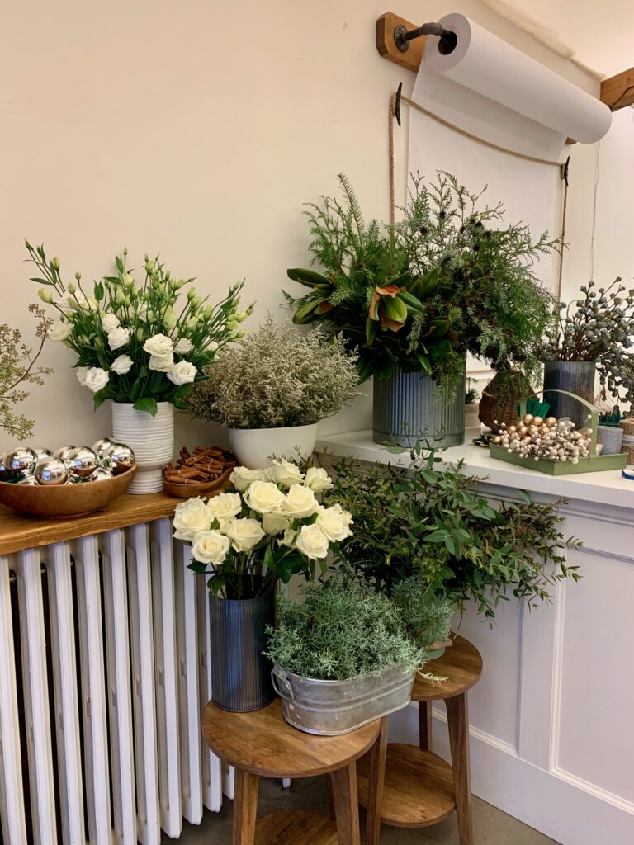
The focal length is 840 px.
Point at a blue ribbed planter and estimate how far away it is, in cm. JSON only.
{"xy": [241, 653], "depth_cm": 170.1}
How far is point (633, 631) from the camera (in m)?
1.878
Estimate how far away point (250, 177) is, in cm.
215.1
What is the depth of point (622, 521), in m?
1.845
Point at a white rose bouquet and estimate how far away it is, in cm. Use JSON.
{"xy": [139, 330], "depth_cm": 172.7}
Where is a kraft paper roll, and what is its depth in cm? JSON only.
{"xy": [517, 80], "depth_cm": 260.3}
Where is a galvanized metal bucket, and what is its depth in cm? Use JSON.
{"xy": [341, 699], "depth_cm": 162.1}
